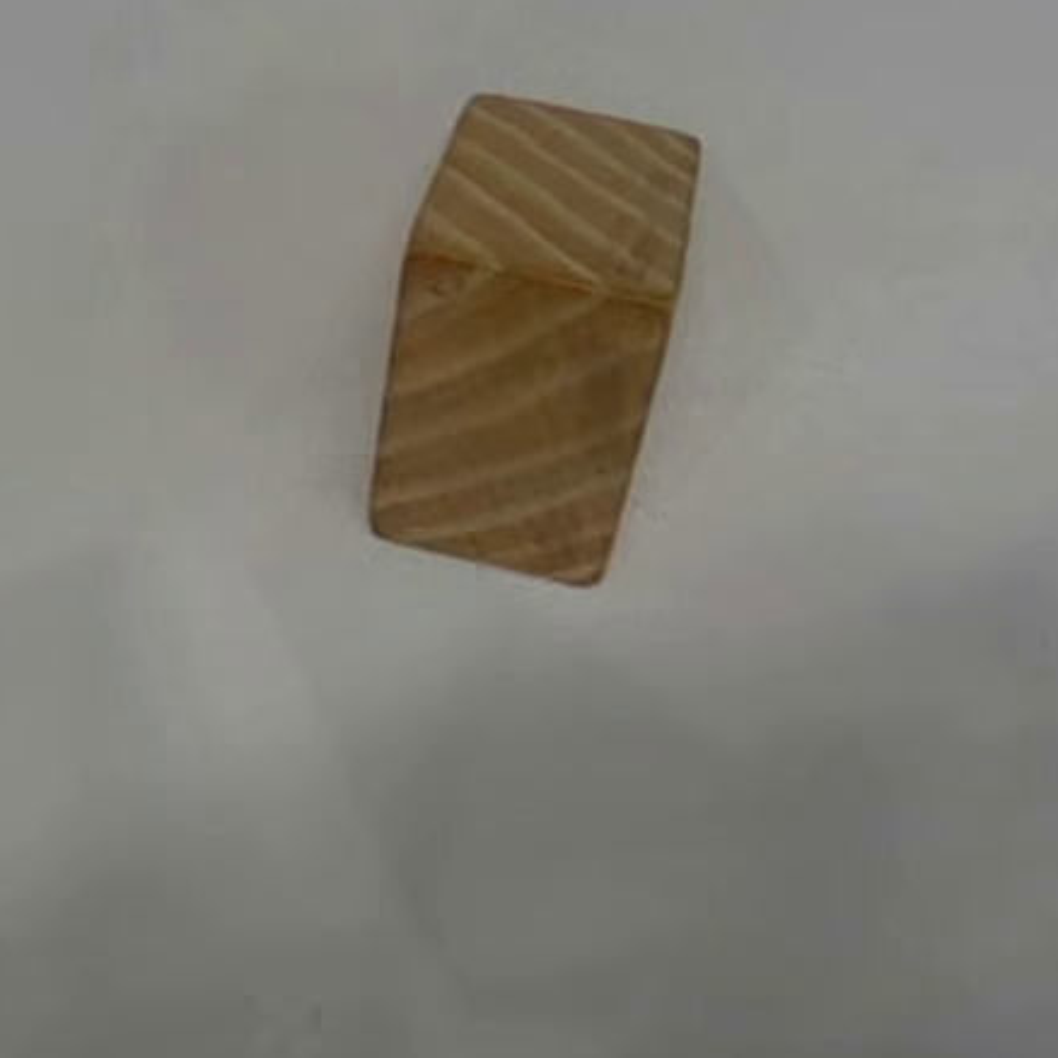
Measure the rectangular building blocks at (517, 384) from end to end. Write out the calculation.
Actual span ≈ 4.6 cm
Edge pixels: (477, 562), (579, 112)
Span in pixels = √((579 - 477)² + (562 - 112)²) = 461 px
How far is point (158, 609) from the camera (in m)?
0.160
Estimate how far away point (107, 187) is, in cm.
16.2
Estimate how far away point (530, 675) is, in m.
0.158
